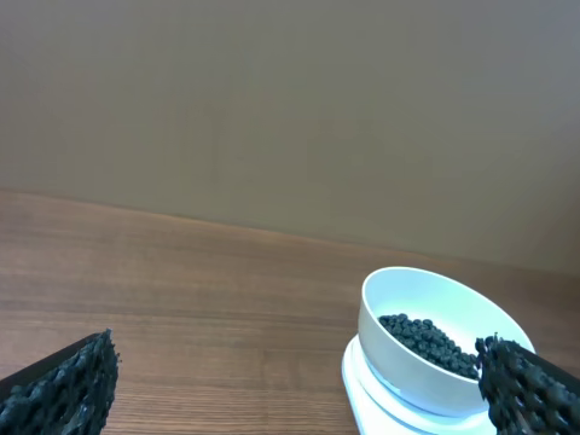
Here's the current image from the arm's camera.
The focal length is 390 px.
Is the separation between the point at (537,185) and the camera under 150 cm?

Yes.

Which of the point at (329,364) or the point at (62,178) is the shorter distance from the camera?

The point at (329,364).

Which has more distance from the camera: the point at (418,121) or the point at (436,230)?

The point at (436,230).

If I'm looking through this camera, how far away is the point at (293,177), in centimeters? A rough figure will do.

64 cm.

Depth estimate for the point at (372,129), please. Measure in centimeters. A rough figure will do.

62 cm.

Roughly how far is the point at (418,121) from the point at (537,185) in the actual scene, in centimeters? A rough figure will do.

28 cm.

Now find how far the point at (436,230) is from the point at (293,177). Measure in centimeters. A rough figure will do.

29 cm.

